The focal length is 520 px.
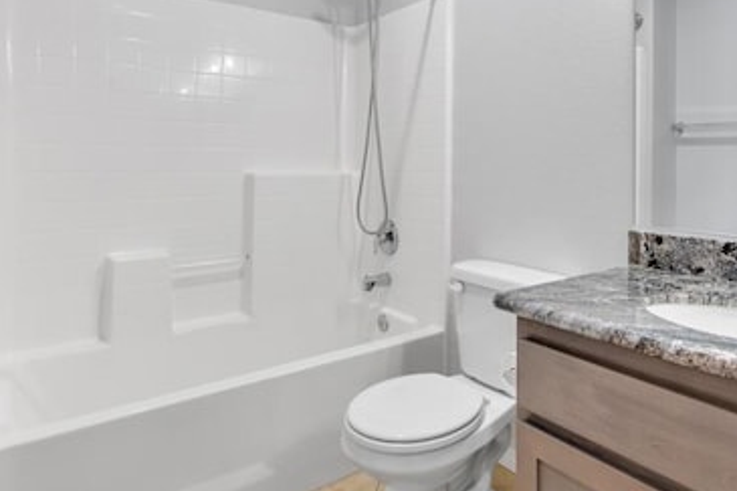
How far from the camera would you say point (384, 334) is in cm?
243

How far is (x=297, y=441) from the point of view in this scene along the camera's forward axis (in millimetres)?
1835

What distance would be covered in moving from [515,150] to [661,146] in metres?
0.51

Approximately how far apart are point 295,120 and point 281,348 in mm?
1070

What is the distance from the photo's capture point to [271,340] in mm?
2475

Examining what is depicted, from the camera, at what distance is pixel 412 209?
7.57 ft

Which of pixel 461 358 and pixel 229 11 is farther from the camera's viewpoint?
pixel 229 11

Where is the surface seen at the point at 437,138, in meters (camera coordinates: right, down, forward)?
(0.30, -0.45, 2.12)

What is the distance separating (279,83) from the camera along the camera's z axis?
244cm

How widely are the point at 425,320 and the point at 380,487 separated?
647 mm

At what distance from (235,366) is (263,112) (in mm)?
1142

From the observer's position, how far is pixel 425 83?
2150 mm

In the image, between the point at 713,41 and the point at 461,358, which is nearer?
the point at 713,41

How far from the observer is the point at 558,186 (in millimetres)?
1647

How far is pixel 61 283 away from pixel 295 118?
1.17 m

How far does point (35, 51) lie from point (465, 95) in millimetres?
1601

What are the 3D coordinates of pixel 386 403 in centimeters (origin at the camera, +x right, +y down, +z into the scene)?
(6, 44, 157)

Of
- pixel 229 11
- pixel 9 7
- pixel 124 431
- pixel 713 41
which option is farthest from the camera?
pixel 229 11

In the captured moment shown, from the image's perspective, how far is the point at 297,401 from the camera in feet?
5.93

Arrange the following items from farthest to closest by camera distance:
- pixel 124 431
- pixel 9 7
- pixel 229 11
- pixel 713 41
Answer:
pixel 229 11, pixel 9 7, pixel 124 431, pixel 713 41

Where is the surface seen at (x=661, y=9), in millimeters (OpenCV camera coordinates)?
(832, -667, 1323)

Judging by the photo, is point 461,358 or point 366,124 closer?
point 461,358

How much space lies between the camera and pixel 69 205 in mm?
2069
